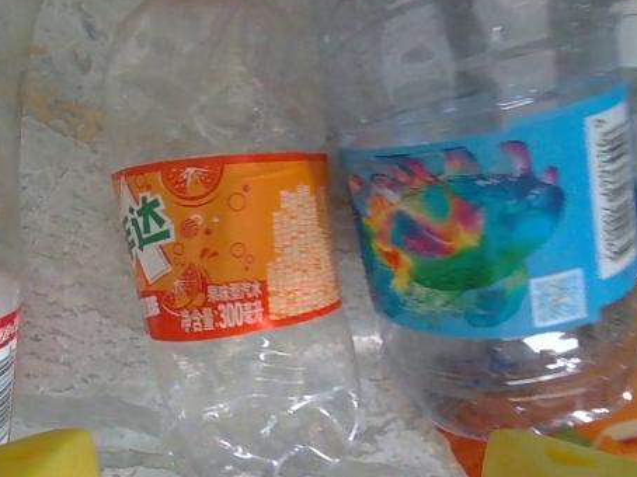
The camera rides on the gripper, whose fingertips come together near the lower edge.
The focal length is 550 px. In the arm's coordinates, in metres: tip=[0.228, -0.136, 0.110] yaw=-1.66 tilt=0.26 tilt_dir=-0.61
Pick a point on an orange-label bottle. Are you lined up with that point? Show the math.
Orange-label bottle: pixel (233, 253)
Spot straight below the gripper: (267, 364)
Gap right in the image: about -0.007 m
Gap up in the image: about 0.027 m
Image right, in the arm's axes = (cos(yaw), sin(yaw)) = (cos(-1.66), sin(-1.66)) = (-0.089, -0.996)
Image up, in the arm's axes = (-sin(yaw), cos(yaw)) = (0.996, -0.089)
Move = gap right * image right + gap up * image up = -0.007 * (-0.089, -0.996) + 0.027 * (0.996, -0.089) = (0.028, 0.005) m
New position = tip + move = (0.228, -0.136) + (0.028, 0.005) = (0.256, -0.131) m
Distance to move = sqrt(0.028^2 + 0.005^2) = 0.028 m
Lined up (within 0.02 m)? 0.028 >= 0.02, so no
